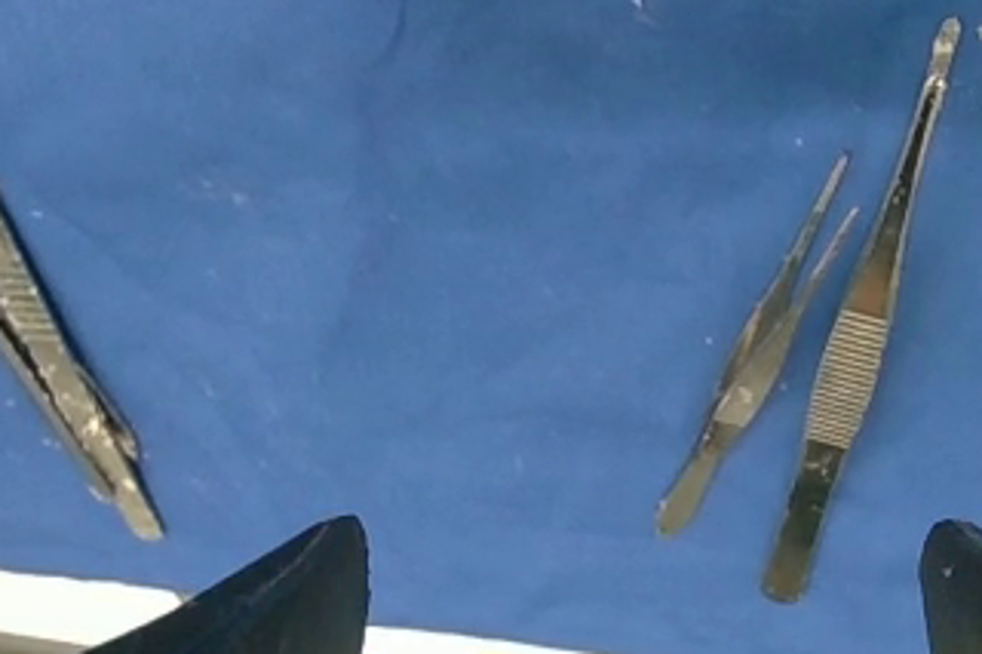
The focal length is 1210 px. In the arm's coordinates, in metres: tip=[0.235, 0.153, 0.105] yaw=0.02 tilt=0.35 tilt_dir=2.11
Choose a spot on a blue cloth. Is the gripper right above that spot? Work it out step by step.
Blue cloth: pixel (406, 26)
Spot straight below the gripper: (733, 234)
Error right in the picture ≈ -0.057 m
Error up in the picture ≈ 0.038 m
Picture right, in the arm's axes = (cos(yaw), sin(yaw)) = (cos(0.02), sin(0.02)) = (1.000, 0.020)
Picture up, in the arm's axes = (-sin(yaw), cos(yaw)) = (-0.020, 1.000)
Move = error right * picture right + error up * picture up = -0.057 * (1.000, 0.020) + 0.038 * (-0.020, 1.000) = (-0.058, 0.037) m
New position = tip + move = (0.235, 0.153) + (-0.058, 0.037) = (0.177, 0.190) m
Length of the move = sqrt((-0.058)^2 + 0.037^2) = 0.069 m
Lined up (within 0.02 m)? 0.069 >= 0.02, so no
